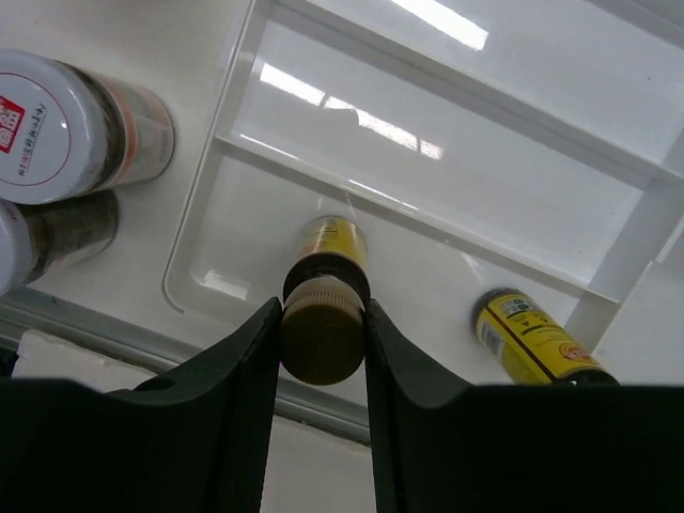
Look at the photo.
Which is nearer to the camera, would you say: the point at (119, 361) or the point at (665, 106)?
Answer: The point at (665, 106)
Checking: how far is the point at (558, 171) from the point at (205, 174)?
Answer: Approximately 21.9 cm
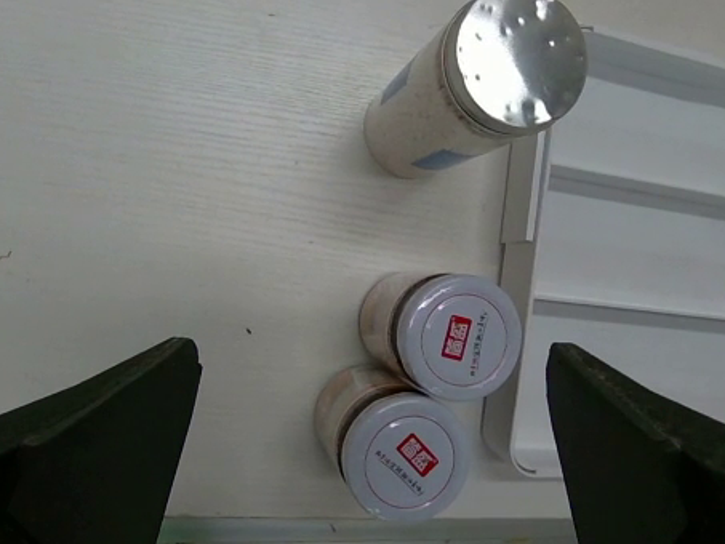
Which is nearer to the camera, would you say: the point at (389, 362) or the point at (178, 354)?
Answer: The point at (178, 354)
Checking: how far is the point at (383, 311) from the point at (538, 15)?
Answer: Approximately 16.2 cm
